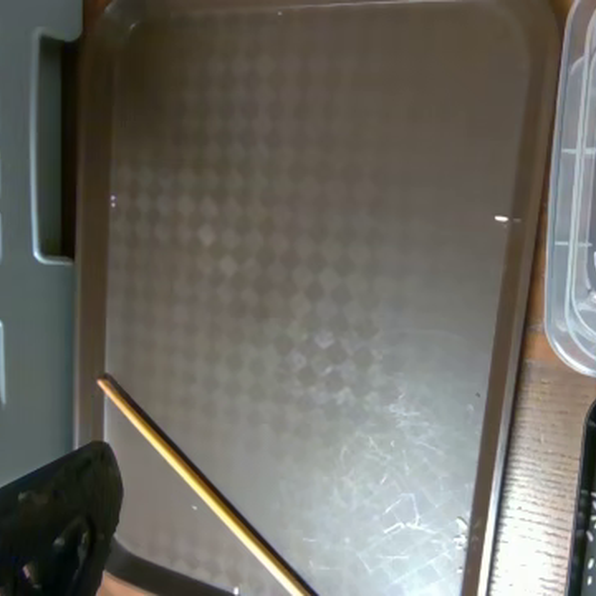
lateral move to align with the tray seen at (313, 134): left by 4 centimeters
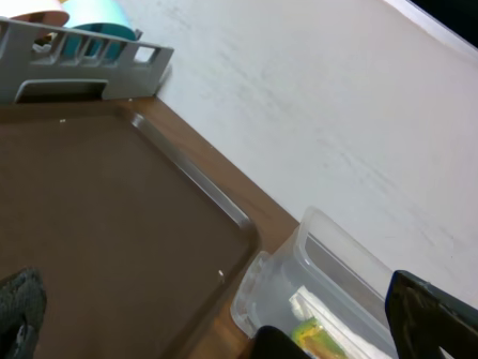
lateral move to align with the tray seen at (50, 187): left by 15 centimeters
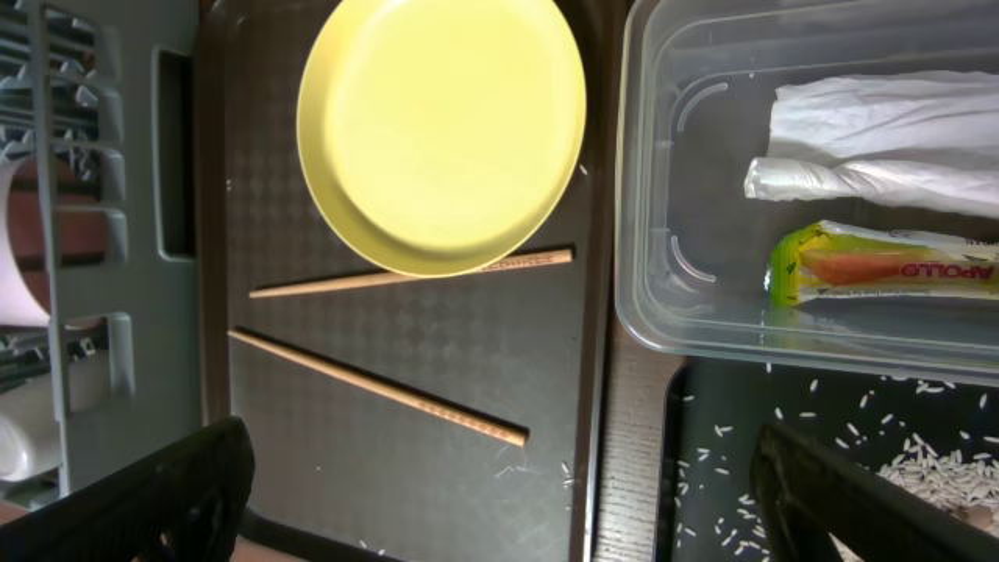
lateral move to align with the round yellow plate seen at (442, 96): left by 3 centimeters
